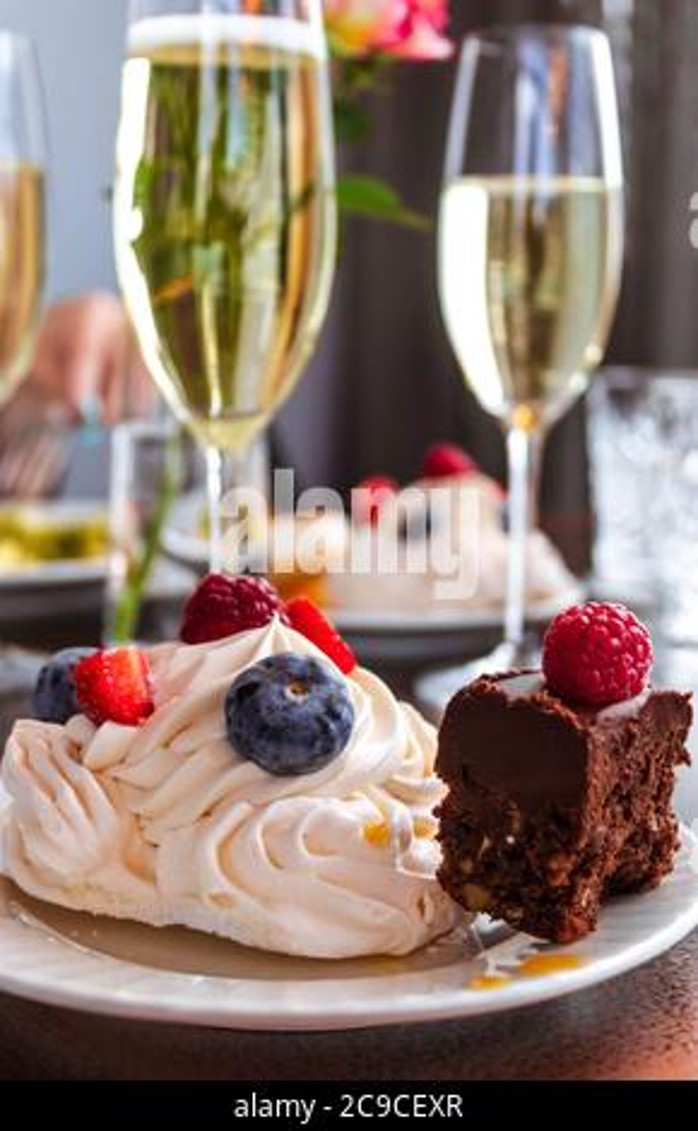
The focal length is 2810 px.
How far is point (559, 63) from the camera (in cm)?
72.9
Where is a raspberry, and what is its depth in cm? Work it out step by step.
Position in the image: (598, 655)
Edge pixels: (545, 653), (653, 658)
Size in the image = sqrt((653 - 545)^2 + (658 - 653)^2) = 108 px
Real size: about 1.8 cm
Distance from the camera = focal length * real size / size in the image = 2810 * 1.8 / 108 = 46.8 cm
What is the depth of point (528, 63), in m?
0.731
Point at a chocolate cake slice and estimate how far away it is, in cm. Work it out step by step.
Position in the image: (557, 800)
Edge pixels: (453, 898), (672, 691)
Size in the image = sqrt((672 - 453)^2 + (898 - 691)^2) = 301 px
Real size: about 5.0 cm
Distance from the camera = focal length * real size / size in the image = 2810 * 5.0 / 301 = 46.7 cm
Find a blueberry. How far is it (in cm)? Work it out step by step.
Position in the image: (290, 715)
Edge pixels: (227, 708), (352, 720)
Size in the image = sqrt((352 - 227)^2 + (720 - 708)^2) = 126 px
Real size: about 2.1 cm
Distance from the camera = focal length * real size / size in the image = 2810 * 2.1 / 126 = 46.8 cm
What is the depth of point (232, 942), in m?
0.466
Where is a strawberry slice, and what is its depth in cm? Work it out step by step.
Position in the image: (114, 687)
Edge pixels: (80, 662), (150, 713)
Size in the image = sqrt((150 - 80)^2 + (713 - 662)^2) = 87 px
Real size: about 1.5 cm
Distance from the camera = focal length * real size / size in the image = 2810 * 1.5 / 87 = 48.4 cm
